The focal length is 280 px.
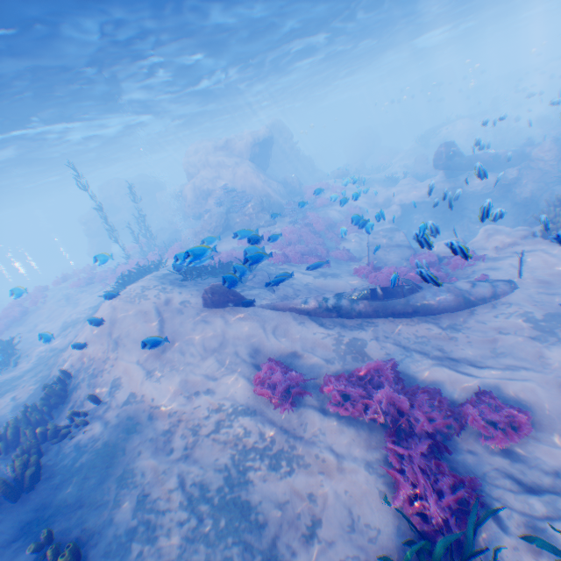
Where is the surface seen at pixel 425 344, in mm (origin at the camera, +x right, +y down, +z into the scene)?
(4198, 1864, 8117)

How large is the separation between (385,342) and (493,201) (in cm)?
1748

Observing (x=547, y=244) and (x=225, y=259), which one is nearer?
(x=547, y=244)

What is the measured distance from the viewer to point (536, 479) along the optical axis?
479cm

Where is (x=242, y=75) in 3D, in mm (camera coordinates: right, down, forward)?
(-3122, -16760, 22969)

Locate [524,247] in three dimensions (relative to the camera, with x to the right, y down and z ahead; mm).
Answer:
(9233, -1243, 10609)

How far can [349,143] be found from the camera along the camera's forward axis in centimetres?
5003

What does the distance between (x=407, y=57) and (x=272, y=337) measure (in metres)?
48.4

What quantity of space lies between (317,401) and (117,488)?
15.6ft

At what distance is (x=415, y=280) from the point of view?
35.4 ft

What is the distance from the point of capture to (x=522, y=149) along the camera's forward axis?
18062mm

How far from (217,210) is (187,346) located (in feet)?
46.2

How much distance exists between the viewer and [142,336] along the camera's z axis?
31.1 ft

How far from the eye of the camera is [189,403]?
736cm

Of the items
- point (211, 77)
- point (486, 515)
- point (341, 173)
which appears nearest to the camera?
point (486, 515)

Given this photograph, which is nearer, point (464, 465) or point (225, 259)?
point (464, 465)

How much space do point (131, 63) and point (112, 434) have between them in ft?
57.8

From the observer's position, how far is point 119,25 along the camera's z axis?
37.9ft

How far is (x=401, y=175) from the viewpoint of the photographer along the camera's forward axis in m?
29.8

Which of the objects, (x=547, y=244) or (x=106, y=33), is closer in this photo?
(x=547, y=244)

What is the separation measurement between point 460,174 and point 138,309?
24.0 m

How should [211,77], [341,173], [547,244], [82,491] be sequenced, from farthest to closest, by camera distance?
[341,173]
[211,77]
[547,244]
[82,491]

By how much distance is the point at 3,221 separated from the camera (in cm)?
6875
